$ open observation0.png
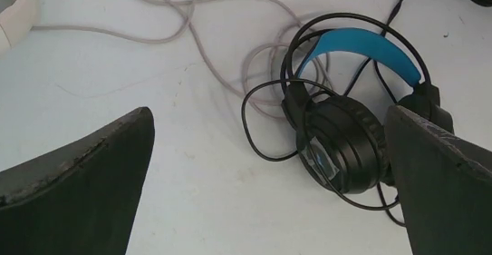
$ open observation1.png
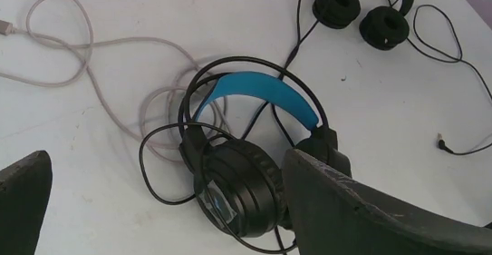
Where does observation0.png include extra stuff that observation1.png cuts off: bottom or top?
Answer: bottom
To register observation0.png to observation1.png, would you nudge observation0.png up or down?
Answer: down
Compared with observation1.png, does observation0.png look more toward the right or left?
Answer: left
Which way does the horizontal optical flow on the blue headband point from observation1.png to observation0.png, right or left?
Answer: right
